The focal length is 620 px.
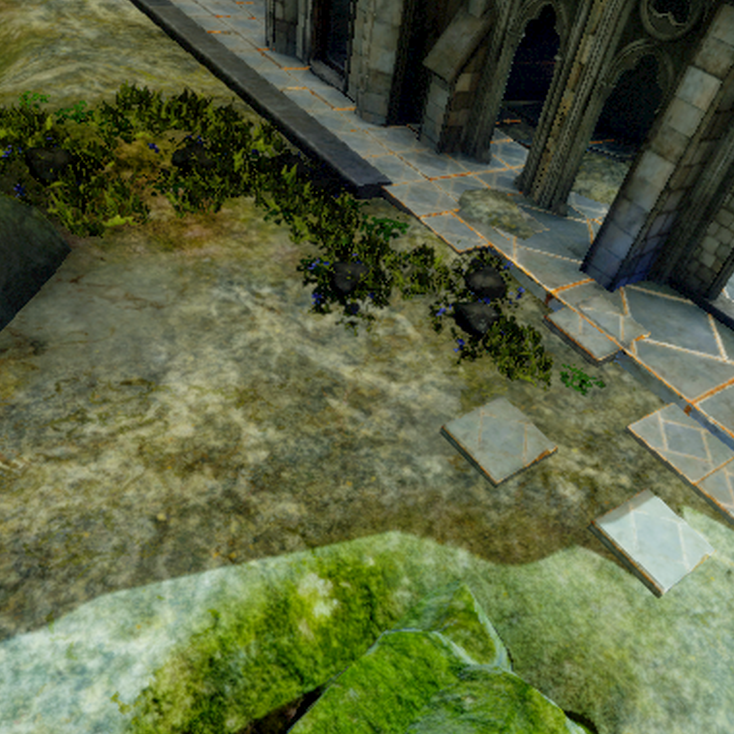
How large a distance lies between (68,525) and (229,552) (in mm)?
1524

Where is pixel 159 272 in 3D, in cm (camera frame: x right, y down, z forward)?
(-288, -125, 930)

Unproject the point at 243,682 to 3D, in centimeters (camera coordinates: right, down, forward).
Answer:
(-107, 275, 510)

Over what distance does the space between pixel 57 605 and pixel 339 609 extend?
97.2 inches

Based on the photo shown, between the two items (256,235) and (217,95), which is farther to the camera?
(217,95)

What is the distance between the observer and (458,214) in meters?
11.2

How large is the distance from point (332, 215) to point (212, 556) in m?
6.25

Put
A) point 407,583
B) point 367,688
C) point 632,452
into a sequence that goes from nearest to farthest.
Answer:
1. point 367,688
2. point 407,583
3. point 632,452

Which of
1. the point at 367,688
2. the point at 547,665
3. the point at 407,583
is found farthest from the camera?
the point at 407,583

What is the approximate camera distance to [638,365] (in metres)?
8.63

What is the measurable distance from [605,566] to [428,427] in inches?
103

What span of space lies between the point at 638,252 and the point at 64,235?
27.9ft

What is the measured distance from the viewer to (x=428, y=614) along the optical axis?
18.5 ft

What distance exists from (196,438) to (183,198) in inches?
193

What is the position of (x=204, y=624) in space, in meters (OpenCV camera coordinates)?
(-1.45, 2.33, 5.38)

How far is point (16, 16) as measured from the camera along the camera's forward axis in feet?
51.8

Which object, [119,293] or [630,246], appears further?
[630,246]

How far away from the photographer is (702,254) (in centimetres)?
992

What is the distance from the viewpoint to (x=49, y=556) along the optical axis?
18.7 feet

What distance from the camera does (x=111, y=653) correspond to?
508 cm

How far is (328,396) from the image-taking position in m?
7.85

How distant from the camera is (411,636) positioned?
484 cm
